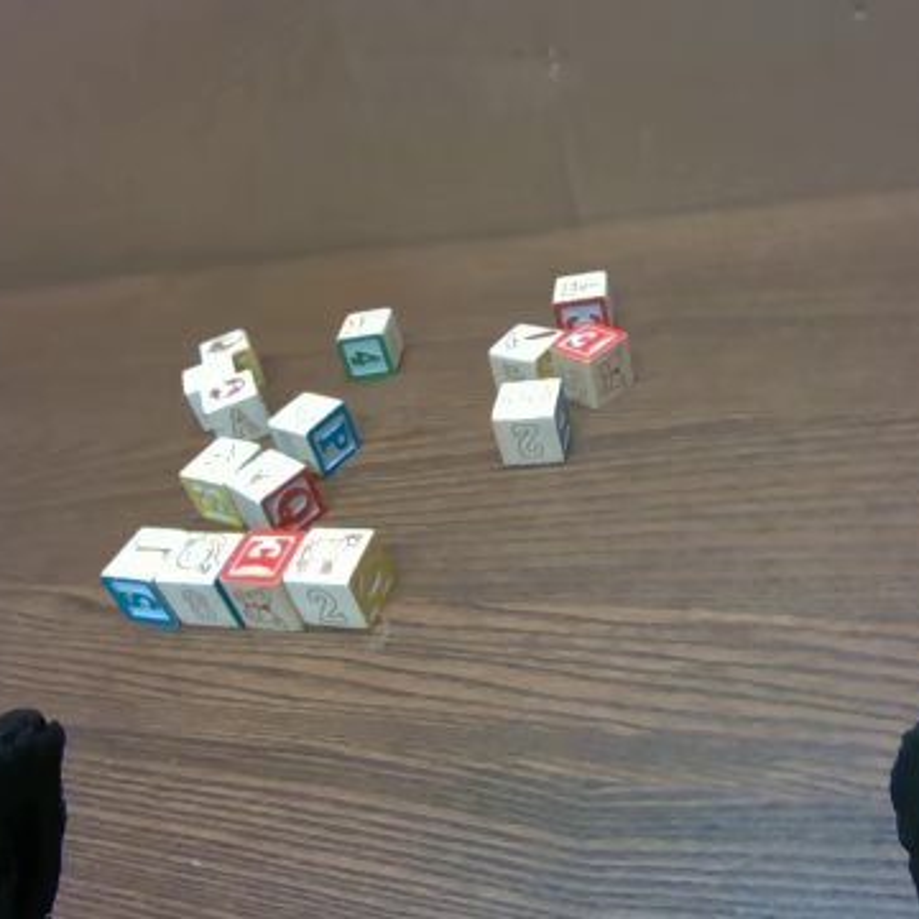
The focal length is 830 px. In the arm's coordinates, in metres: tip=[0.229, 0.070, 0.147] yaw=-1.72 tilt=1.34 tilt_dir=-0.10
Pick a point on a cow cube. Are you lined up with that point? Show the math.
Cow cube: at (340, 573)
Going straight down, the gripper lands: below the picture
Error right in the picture ≈ -0.093 m
Error up in the picture ≈ 0.173 m
Picture right, in the arm's axes = (cos(yaw), sin(yaw)) = (cos(-1.72), sin(-1.72)) = (-0.149, -0.989)
Picture up, in the arm's axes = (-sin(yaw), cos(yaw)) = (0.989, -0.149)
Move = error right × picture right + error up × picture up = -0.093 × (-0.149, -0.989) + 0.173 × (0.989, -0.149) = (0.185, 0.066) m
Goal = tip + move = (0.229, 0.070) + (0.185, 0.066) = (0.414, 0.136) m
Distance to move = √(0.185² + 0.066²) = 0.196 m
Lined up (within 0.02 m)? 0.196 ≥ 0.02, so no
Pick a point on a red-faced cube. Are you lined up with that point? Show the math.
Red-faced cube: at (590, 348)
Going straight down, the gripper lands: below the picture
Error right in the picture ≈ 0.016 m
Error up in the picture ≈ 0.307 m
Picture right, in the arm's axes = (cos(yaw), sin(yaw)) = (cos(-1.72), sin(-1.72)) = (-0.149, -0.989)
Picture up, in the arm's axes = (-sin(yaw), cos(yaw)) = (0.989, -0.149)
Move = error right × picture right + error up × picture up = 0.016 × (-0.149, -0.989) + 0.307 × (0.989, -0.149) = (0.301, -0.062) m
Goal = tip + move = (0.229, 0.070) + (0.301, -0.062) = (0.530, 0.008) m
Distance to move = √(0.301² + (-0.062)²) = 0.307 m
Lined up (within 0.02 m)? 0.307 ≥ 0.02, so no
